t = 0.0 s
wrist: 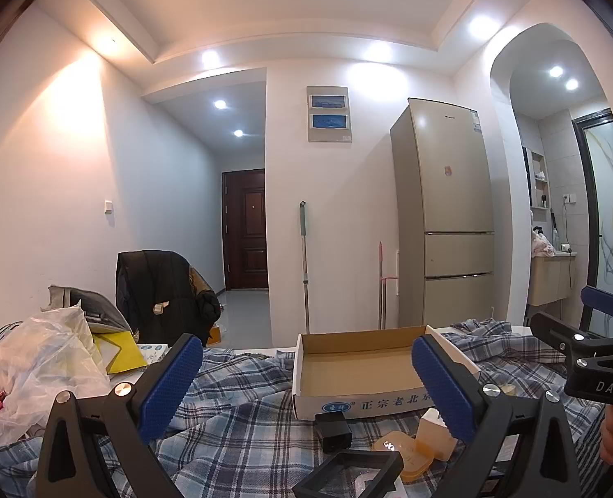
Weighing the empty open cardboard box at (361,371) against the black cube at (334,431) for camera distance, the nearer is the black cube.
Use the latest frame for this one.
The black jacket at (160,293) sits 1.3 meters from the camera.
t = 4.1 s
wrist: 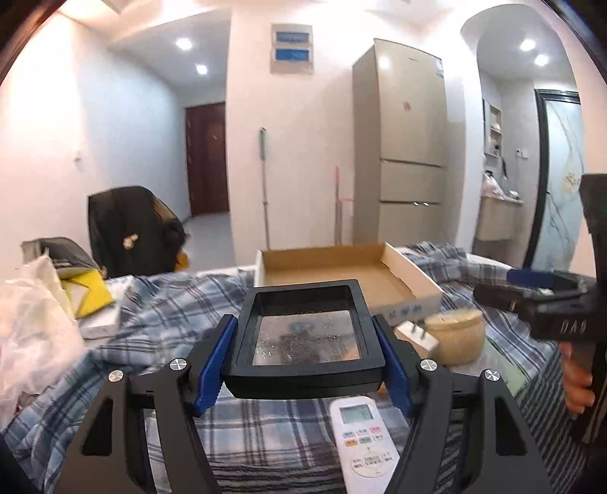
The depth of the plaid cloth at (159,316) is 0.3 meters.
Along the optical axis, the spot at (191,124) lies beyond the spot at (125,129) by 1.8 meters.
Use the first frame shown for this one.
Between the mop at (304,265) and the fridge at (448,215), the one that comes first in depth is the fridge.
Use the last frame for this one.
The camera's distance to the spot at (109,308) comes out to 0.3 meters.
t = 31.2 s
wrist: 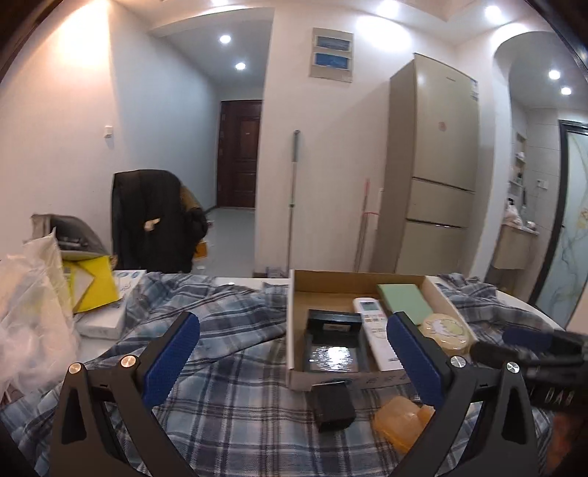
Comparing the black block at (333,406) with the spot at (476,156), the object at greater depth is the spot at (476,156).
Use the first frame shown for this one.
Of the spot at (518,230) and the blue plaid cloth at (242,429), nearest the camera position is the blue plaid cloth at (242,429).
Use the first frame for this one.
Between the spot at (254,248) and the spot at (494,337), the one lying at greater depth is the spot at (254,248).
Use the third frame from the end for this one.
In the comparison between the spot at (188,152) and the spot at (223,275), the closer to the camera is the spot at (188,152).
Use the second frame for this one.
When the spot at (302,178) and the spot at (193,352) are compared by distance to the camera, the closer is the spot at (193,352).
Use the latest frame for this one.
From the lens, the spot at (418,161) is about 1.1 meters away.
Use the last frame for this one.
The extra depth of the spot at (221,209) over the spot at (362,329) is 3.8 meters.
